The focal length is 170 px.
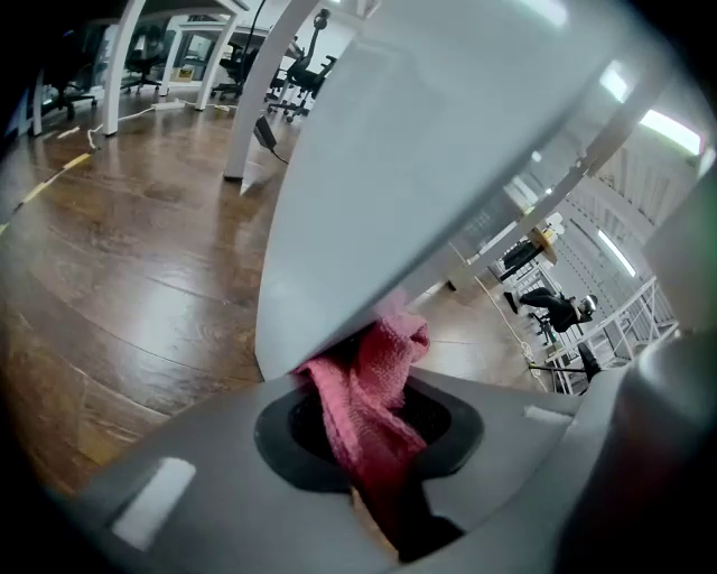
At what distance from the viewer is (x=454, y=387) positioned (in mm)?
67

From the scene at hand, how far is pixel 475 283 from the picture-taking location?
1.006 meters

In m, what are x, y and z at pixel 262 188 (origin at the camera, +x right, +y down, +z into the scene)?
(-0.275, -0.263, 0.401)

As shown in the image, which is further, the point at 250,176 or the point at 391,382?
the point at 250,176

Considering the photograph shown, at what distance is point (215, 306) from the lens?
204 millimetres

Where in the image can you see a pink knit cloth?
[379, 375]

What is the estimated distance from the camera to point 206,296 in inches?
7.96

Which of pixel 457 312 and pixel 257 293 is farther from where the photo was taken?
pixel 457 312

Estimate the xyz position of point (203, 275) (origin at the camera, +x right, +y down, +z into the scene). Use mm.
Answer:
(-252, -12, 213)

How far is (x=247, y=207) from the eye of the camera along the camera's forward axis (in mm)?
335

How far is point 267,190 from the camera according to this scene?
16.03 inches

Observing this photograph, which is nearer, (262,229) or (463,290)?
(262,229)

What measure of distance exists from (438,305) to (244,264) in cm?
55.9

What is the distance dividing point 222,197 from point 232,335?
1.080ft

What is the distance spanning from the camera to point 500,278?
6.278 feet

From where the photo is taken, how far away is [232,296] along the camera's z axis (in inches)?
8.91

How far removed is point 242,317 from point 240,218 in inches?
9.07

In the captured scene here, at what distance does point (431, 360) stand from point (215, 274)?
1.619ft
